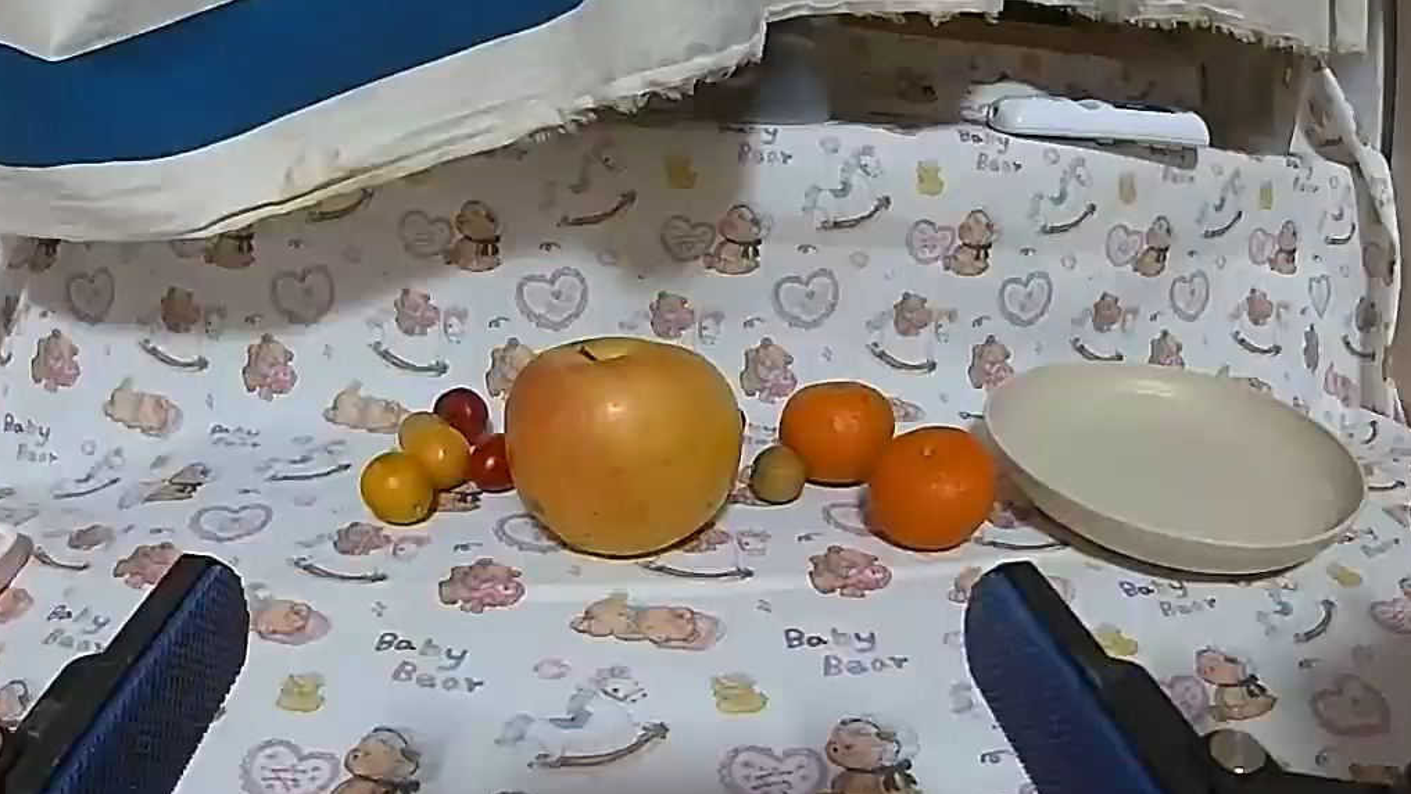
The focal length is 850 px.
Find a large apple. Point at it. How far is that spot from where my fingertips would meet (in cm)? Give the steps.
Where the fingertips would meet: at (598, 538), depth ≈ 13.1 cm
Large apple: at (623, 432), depth ≈ 28.6 cm
Forward = object depth - fingertip depth = 28.6 - 13.1 = 15.5 cm
Right of the fingertips ≈ 0.8 cm
Down from the fingertips ≈ 0.5 cm
Total distance = √(forward² + right² + down²) = √(15.5² + 0.8² + 0.5²) = 15.5 cm
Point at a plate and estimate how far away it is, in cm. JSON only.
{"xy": [1178, 469], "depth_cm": 33.1}
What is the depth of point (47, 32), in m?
0.328
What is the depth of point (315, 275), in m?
0.430
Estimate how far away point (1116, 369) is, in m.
0.401
